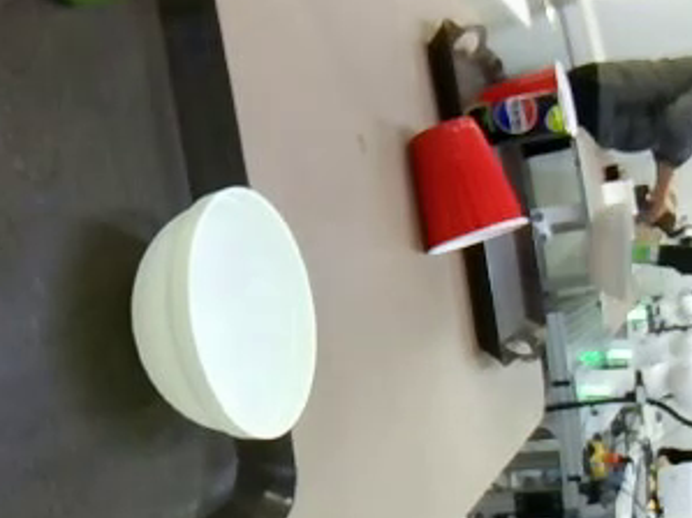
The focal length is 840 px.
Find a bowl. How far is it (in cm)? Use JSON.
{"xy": [221, 299], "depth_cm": 34.6}
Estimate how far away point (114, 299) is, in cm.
36.9
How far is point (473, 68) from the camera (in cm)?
98.1
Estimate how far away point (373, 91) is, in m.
0.695
